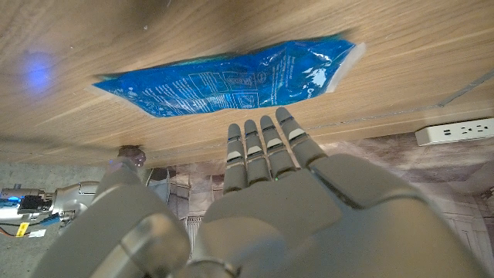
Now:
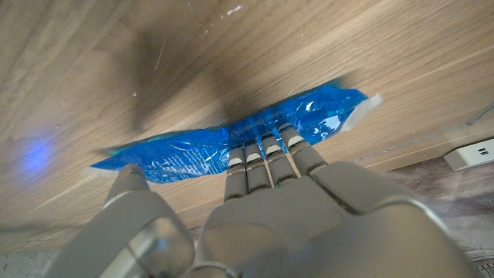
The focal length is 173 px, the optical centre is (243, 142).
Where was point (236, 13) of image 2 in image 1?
out of view
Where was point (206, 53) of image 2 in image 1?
out of view
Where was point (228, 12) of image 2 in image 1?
out of view
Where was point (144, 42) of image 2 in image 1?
out of view
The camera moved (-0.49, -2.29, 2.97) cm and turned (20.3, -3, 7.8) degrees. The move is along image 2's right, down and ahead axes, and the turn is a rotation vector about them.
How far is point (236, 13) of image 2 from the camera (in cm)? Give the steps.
Match in image 1: out of view, so can't triangulate
Depth by eye: about 7.6 cm
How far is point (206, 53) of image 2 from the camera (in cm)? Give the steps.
Match in image 1: out of view, so can't triangulate
Depth by eye: about 8.7 cm
